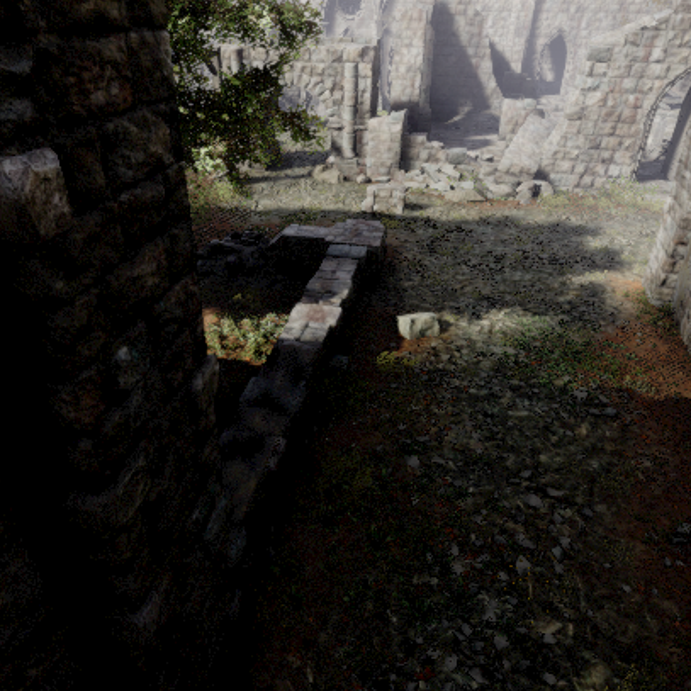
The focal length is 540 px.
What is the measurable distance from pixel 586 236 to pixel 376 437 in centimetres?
1137

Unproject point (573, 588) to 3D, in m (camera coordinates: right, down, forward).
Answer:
(2.55, 2.73, 6.43)

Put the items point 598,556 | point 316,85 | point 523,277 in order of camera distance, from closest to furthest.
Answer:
point 598,556
point 523,277
point 316,85

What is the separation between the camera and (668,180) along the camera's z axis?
67.8 ft

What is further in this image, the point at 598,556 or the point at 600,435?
the point at 600,435

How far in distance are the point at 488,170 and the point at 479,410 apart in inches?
566

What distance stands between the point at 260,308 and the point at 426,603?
7360mm

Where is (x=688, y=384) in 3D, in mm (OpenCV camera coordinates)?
(6020, 661, 9909)

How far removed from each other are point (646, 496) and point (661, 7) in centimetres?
3660

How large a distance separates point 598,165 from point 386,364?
14622 mm

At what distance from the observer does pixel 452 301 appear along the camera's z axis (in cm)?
1261

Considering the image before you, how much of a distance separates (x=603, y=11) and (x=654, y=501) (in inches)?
1427

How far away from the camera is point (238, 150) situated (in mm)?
8276

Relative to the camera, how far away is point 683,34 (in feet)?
56.3

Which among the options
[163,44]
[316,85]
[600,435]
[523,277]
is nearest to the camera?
[163,44]

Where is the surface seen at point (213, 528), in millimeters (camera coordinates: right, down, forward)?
(-1029, 1396, 4210)

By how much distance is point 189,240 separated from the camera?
127 inches

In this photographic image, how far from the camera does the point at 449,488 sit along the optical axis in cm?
767

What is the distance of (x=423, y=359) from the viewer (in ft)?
34.4

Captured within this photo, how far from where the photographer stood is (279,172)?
73.9 feet

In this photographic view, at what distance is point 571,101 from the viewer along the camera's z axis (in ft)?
63.2

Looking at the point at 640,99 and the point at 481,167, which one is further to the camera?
the point at 481,167
